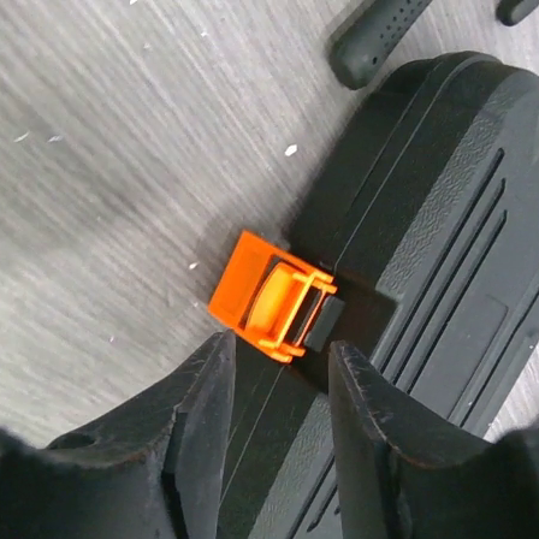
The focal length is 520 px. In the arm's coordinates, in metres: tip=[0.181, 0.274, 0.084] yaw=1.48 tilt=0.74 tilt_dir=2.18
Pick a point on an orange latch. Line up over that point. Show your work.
Orange latch: pixel (271, 283)
Going straight down, the gripper lands at: (175, 267)
Gap right in the image ~ 0.023 m
Gap up in the image ~ 0.000 m
Image right, in the arm's axes = (cos(yaw), sin(yaw)) = (cos(1.48), sin(1.48)) = (0.091, 0.996)
Image up, in the arm's axes = (-sin(yaw), cos(yaw)) = (-0.996, 0.091)
Move = gap right * image right + gap up * image up = 0.023 * (0.091, 0.996) + 0.000 * (-0.996, 0.091) = (0.002, 0.023) m
Goal = tip + move = (0.181, 0.274) + (0.002, 0.023) = (0.183, 0.297) m
Length of the move = sqrt(0.002**2 + 0.023**2) = 0.023 m
Lined up to begin with (within 0.02 m)? 0.023 >= 0.02, so no
